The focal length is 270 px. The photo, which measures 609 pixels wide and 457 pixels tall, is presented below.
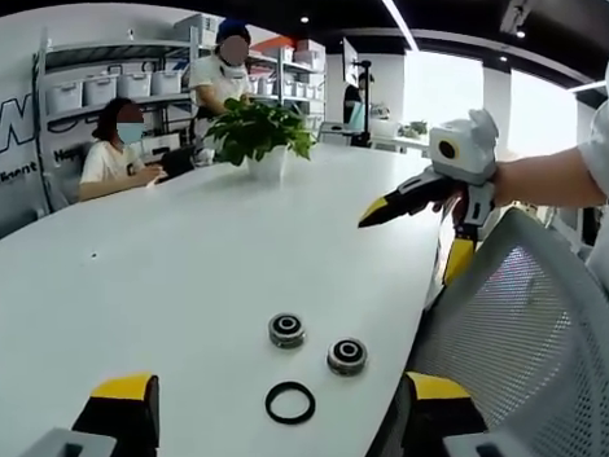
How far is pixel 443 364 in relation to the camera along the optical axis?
239 millimetres

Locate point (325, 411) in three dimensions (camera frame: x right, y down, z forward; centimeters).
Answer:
(2.2, 16.9, 21.4)

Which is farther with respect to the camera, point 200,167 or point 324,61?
point 324,61

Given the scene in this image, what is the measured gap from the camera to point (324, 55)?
434.2 centimetres

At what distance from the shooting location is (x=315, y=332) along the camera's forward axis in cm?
31.3

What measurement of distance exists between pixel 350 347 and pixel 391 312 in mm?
108

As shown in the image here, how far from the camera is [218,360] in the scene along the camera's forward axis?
0.27 m

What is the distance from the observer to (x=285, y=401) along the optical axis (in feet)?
0.73

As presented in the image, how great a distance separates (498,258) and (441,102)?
5.12 meters

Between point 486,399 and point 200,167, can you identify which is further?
point 200,167

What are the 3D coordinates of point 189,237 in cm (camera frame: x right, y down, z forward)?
(-24.1, 1.6, 54.4)

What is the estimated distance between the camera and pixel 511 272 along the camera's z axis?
0.761 ft

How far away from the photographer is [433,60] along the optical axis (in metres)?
4.02

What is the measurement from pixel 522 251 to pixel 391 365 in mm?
193

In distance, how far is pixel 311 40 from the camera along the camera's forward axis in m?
4.16

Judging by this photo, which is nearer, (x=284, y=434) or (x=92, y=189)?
(x=284, y=434)

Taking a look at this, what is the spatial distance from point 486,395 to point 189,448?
258mm

